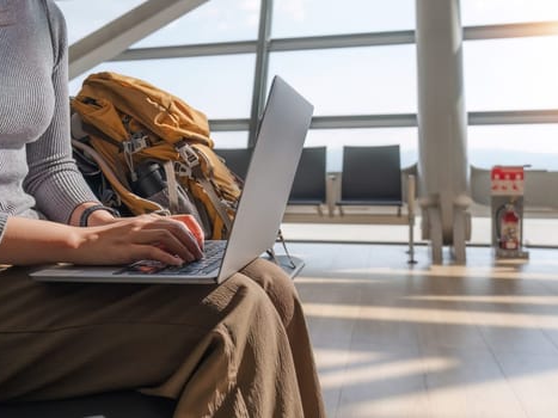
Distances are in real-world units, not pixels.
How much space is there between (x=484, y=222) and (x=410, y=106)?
5.53 ft

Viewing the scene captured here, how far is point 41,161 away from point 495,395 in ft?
4.78

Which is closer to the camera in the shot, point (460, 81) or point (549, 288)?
point (549, 288)

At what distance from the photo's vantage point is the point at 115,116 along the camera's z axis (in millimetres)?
1548

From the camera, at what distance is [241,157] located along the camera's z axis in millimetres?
4650

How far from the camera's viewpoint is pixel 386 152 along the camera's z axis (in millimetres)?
5296

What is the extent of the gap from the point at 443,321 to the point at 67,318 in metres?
2.32

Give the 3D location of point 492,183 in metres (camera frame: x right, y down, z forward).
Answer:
(1.88, -0.23, 5.14)

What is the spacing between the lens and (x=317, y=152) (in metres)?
5.27

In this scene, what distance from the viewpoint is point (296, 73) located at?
625cm

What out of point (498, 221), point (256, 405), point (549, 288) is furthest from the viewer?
point (498, 221)

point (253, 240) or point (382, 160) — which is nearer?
point (253, 240)

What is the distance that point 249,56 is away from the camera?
6304mm

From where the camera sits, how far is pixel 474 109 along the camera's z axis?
19.2 ft

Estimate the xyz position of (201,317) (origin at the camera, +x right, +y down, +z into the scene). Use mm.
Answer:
(-83, 115, 601)

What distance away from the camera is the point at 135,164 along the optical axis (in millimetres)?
1538

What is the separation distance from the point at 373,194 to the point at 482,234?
67.4 inches

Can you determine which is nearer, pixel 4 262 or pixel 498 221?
pixel 4 262

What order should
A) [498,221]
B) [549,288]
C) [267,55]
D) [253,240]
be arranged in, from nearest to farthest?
[253,240] < [549,288] < [498,221] < [267,55]

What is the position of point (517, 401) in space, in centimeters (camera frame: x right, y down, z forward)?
(69, 56, 170)

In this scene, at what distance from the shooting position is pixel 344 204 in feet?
16.0

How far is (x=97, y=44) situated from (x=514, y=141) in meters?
4.36

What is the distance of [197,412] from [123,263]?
21cm
